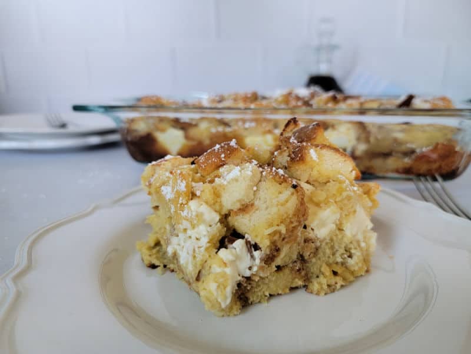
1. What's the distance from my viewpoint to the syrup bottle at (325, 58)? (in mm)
approx. 1015mm
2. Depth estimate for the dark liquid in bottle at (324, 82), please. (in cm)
approx. 95.3cm
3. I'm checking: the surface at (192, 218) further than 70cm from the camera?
no
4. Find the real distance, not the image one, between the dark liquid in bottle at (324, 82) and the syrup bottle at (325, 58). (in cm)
approx. 8.2cm
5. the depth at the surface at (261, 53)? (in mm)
approx. 1011mm
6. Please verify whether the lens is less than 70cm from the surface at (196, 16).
no
